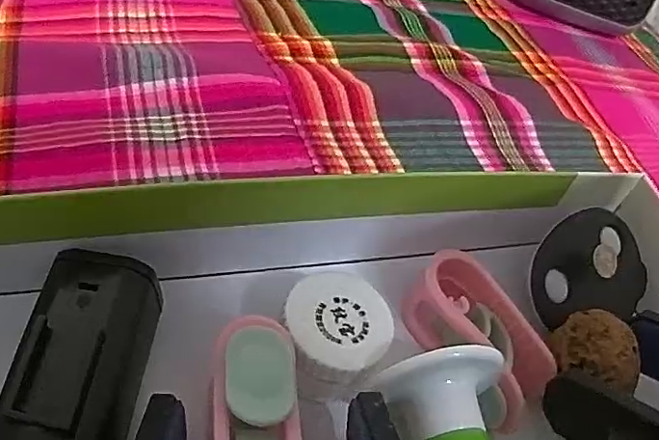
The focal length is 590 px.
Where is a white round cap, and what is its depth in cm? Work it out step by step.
Pixel: (337, 316)
Endpoints: (318, 274), (362, 373)
Apparent size = √((362 - 318)² + (373 - 274)²) = 108 px
True size ≈ 2.5 cm
Depth = focal length · true size / apparent size = 590 · 2.5 / 108 = 13.7 cm
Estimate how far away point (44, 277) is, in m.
0.138
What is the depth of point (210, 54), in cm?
21.9
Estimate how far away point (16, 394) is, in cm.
10.5
